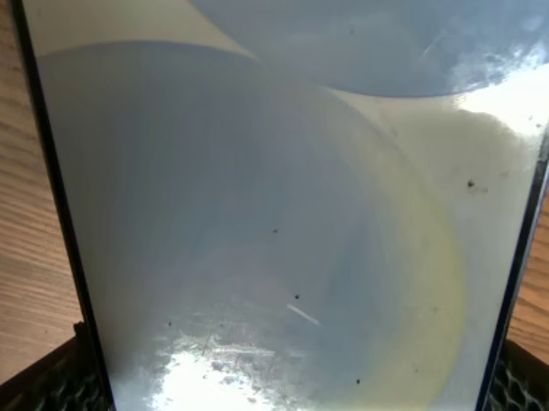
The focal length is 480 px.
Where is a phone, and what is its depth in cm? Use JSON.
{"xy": [303, 82], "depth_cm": 6.4}
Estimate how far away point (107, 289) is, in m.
0.080
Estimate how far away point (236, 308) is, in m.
0.081
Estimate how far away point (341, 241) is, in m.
0.075
